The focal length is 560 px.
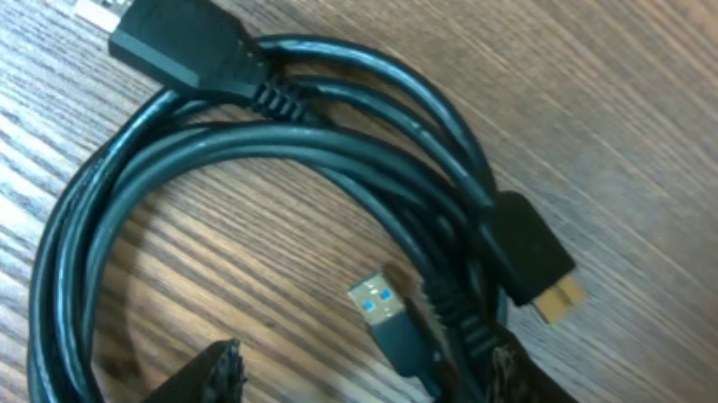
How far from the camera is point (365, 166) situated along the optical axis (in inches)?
5.22

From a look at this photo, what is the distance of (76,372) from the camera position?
0.140 meters

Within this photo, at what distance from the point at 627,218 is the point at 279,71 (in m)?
0.110

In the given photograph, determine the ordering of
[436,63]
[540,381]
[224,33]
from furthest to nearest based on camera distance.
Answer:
[436,63], [224,33], [540,381]

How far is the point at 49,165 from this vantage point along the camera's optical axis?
14.4 cm

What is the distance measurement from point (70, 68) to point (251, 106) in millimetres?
49

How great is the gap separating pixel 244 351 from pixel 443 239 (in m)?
0.070

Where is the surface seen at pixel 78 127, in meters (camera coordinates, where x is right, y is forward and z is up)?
(-0.071, 0.142, 0.019)

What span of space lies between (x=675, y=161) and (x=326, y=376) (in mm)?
122

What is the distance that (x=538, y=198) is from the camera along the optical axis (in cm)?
16.1

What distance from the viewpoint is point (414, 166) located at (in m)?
0.132

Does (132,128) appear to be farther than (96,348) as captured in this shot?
No

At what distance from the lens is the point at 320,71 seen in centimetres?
14.3

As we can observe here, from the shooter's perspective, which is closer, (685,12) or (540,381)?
(540,381)

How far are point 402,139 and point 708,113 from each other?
0.091m

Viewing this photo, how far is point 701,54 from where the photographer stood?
0.153 metres

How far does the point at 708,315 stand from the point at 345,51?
14.5 centimetres

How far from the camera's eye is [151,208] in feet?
0.493

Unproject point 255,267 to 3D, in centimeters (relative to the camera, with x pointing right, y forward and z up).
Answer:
(-2.9, 15.8, -1.8)

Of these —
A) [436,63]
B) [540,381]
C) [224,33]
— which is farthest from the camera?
[436,63]

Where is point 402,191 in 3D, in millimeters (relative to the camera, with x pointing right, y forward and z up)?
(10, 134, 3)

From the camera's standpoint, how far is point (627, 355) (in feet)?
0.593
